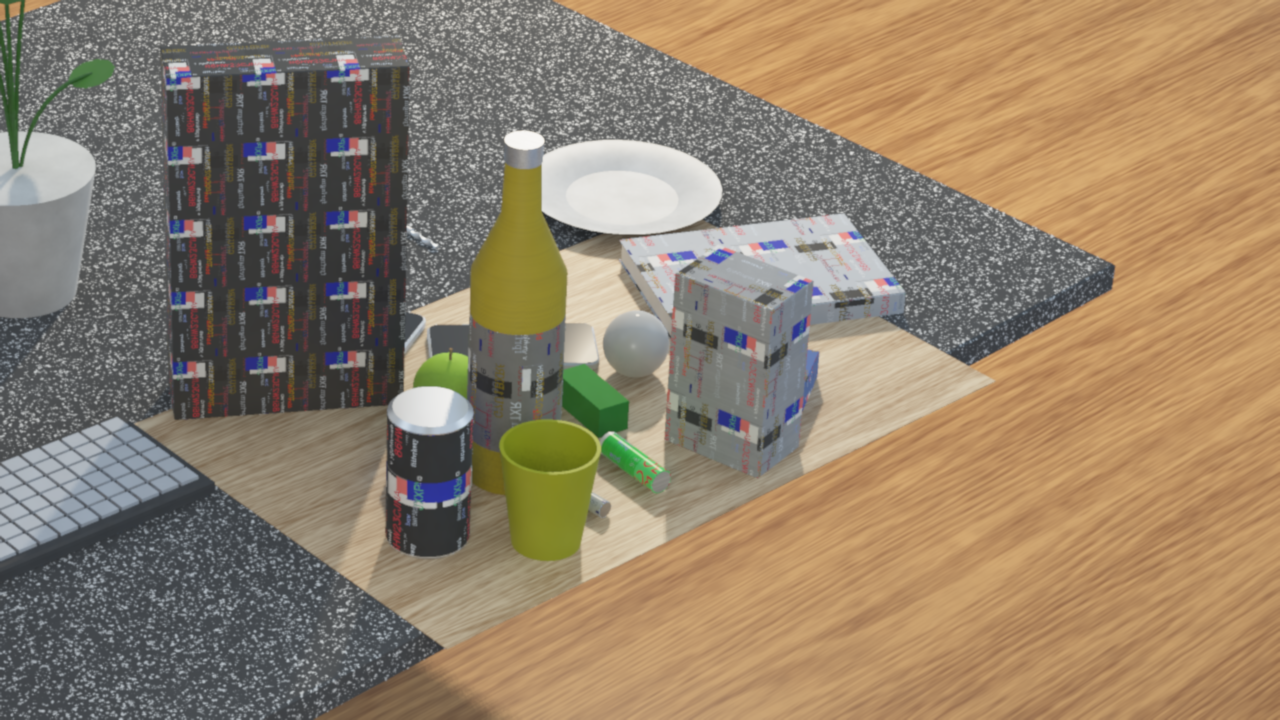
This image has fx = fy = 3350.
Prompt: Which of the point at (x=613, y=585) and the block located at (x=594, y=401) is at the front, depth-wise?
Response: block located at (x=594, y=401)

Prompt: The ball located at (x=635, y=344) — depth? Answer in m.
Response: 2.82

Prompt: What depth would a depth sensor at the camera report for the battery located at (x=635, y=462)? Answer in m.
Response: 2.71

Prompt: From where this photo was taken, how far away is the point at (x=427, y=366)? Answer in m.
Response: 2.75

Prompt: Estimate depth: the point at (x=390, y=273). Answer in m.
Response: 2.73

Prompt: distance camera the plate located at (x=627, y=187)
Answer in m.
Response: 3.14

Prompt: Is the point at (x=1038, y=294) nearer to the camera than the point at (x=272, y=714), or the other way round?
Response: point at (x=272, y=714)

